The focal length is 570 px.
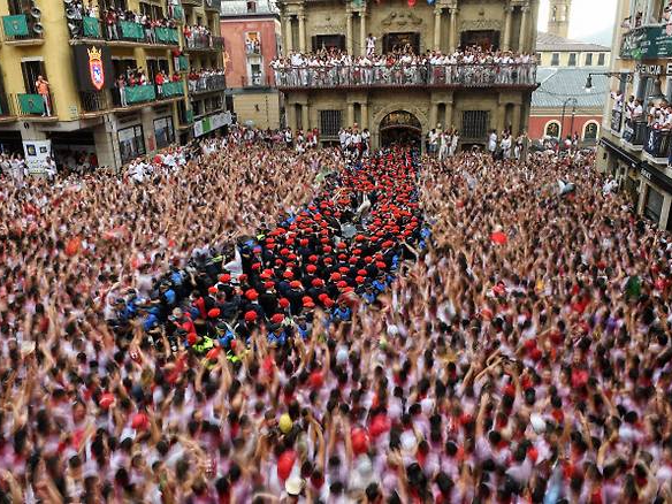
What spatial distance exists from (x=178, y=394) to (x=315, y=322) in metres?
2.42

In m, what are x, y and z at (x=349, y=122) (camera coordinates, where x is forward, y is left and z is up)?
(27.20, -0.63, 6.14)

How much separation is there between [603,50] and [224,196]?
5533 centimetres

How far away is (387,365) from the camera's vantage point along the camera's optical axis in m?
7.42

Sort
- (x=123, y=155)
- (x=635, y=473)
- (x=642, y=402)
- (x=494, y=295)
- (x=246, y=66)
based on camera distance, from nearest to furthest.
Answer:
1. (x=635, y=473)
2. (x=642, y=402)
3. (x=494, y=295)
4. (x=123, y=155)
5. (x=246, y=66)

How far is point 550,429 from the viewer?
237 inches

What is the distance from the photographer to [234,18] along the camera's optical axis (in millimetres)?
39399

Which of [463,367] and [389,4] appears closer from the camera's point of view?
[463,367]

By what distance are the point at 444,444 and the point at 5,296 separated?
298 inches

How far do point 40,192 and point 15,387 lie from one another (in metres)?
10.3

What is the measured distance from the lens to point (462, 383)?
689 centimetres

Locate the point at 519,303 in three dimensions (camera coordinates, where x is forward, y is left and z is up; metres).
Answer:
(8.84, -2.84, -0.79)

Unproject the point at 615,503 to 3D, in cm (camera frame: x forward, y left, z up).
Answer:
(517, -254, -228)

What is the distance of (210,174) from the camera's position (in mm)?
19007

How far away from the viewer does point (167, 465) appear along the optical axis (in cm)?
564

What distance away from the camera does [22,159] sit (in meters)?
21.6

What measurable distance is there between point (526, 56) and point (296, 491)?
2330cm

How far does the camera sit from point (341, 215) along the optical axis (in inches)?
629

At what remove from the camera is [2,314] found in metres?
8.61

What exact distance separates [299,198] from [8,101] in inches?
463

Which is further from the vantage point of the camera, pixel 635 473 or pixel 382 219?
pixel 382 219

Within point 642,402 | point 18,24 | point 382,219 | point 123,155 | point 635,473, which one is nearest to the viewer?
point 635,473

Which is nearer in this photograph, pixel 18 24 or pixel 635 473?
pixel 635 473
